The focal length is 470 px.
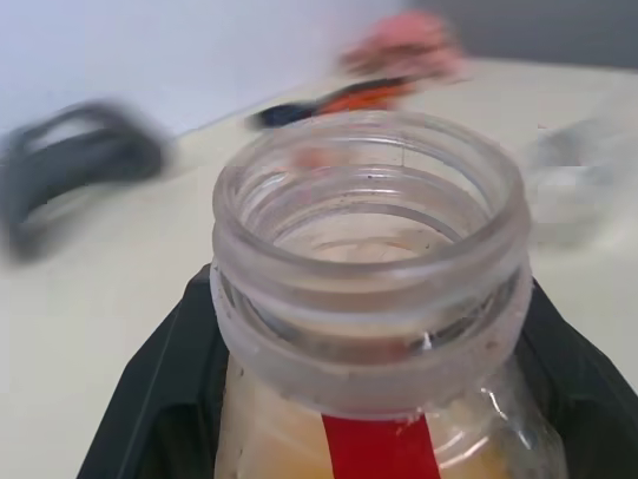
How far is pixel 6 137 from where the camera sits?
0.391 m

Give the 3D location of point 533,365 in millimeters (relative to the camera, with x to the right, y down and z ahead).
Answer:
(30, 18, 66)

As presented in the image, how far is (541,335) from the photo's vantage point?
2.66 inches

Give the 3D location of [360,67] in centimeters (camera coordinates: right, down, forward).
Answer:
(6.6, -27.8, 74.9)

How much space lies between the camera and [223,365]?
0.066 m

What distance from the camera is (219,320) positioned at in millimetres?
68

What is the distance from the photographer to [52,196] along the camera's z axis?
1.477 ft

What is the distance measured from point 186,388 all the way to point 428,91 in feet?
2.057

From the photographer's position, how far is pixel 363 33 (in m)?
0.740

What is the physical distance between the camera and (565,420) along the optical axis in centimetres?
6.4

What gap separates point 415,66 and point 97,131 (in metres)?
0.470

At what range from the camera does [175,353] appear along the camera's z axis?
6.5cm

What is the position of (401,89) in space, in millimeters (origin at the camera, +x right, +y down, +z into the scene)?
(114, -209, 646)

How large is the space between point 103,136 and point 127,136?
23 mm

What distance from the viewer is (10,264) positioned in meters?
0.375
